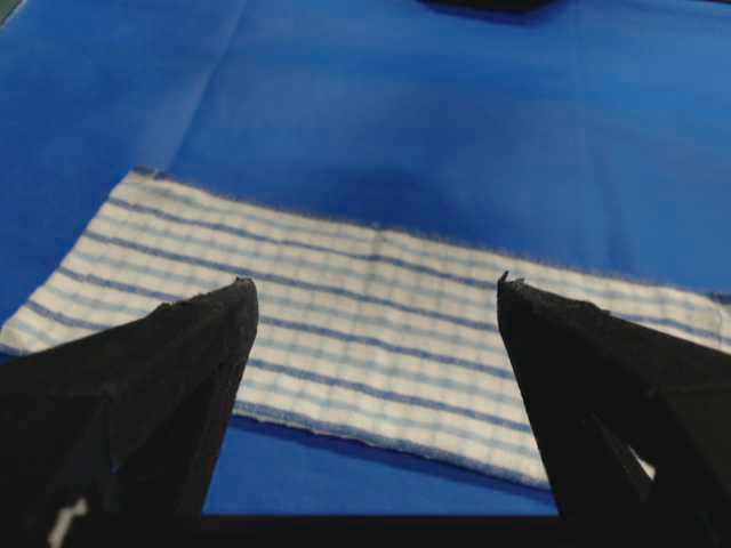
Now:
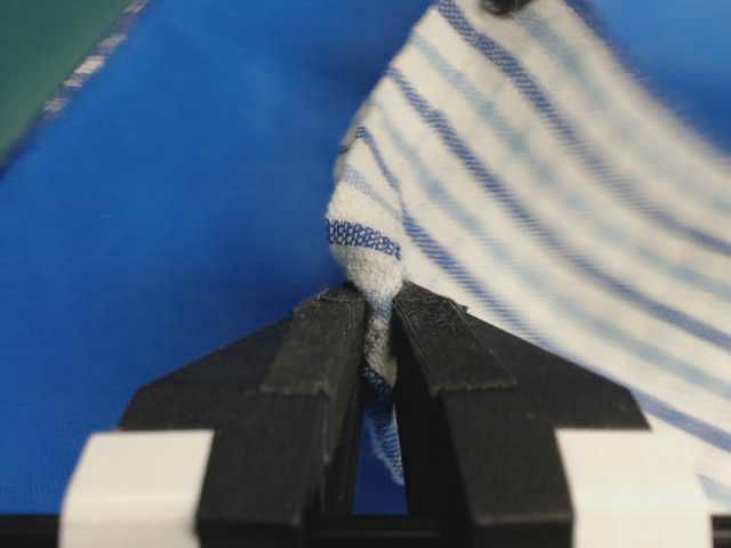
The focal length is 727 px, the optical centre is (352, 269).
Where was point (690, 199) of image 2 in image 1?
[190, 220]
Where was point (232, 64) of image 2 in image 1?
out of view
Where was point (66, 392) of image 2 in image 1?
out of view
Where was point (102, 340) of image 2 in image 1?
out of view
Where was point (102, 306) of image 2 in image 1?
out of view
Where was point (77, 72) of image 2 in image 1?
out of view
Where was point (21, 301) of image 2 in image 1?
out of view
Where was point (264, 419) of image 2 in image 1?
on the gripper
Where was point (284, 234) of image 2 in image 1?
out of view
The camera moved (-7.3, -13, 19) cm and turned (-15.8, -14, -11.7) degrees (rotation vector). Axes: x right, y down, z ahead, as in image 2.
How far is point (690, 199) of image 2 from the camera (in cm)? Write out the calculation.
Same point in image 1: (190, 220)
Lens distortion: small
With the camera's turn undone = (190, 220) rotated by (15.8, 14, 11.7) degrees = (401, -2)
Shift in x = 401 − 690 = -289 px
Pixels from centre = 401 − 352 = 49 px
Depth = (focal length × move right − pixels from centre × move ahead) ÷ shift = (727 × (-7.3) − 49 × 19) ÷ (-289) = (-5307.1 − 931) ÷ (-289) = -6238.1 ÷ (-289) = 21.6 cm
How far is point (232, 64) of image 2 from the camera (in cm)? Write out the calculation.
Same point in image 1: out of view, so can't triangulate
Depth by eye ≈ 25.3 cm
